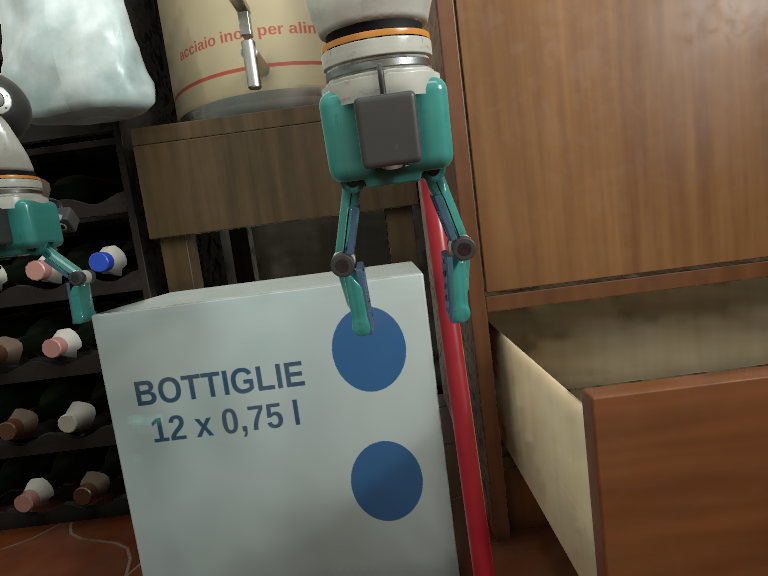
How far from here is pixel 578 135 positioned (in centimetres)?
57.9

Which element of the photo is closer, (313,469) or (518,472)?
(313,469)

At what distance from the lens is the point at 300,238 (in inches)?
45.99

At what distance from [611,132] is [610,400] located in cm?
39.0

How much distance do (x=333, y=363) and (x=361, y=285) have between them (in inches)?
9.72

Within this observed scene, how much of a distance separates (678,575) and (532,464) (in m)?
0.218

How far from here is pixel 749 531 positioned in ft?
1.034

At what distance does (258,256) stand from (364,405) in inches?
28.05

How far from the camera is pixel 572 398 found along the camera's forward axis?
0.392m

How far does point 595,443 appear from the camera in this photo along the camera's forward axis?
1.015 feet

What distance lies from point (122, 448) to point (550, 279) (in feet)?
1.724

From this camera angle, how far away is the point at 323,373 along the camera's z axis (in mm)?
543

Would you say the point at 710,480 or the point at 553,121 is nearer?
the point at 710,480

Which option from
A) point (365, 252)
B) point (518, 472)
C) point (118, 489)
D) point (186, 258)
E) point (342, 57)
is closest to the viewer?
point (342, 57)

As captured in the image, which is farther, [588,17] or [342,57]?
[588,17]

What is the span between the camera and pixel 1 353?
77.8 centimetres

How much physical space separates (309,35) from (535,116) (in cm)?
36.2

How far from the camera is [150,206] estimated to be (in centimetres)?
73.0

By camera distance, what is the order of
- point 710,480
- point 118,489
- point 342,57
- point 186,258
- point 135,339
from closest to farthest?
point 342,57
point 710,480
point 135,339
point 186,258
point 118,489

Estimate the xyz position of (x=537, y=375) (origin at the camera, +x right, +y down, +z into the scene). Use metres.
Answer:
(0.144, 0.082, 0.469)

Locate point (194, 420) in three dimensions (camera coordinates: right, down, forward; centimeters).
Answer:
(-20.8, 14.6, 54.9)

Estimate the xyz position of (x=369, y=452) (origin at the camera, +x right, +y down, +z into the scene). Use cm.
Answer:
(-1.6, 18.2, 55.3)

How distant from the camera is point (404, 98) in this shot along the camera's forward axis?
0.252 meters
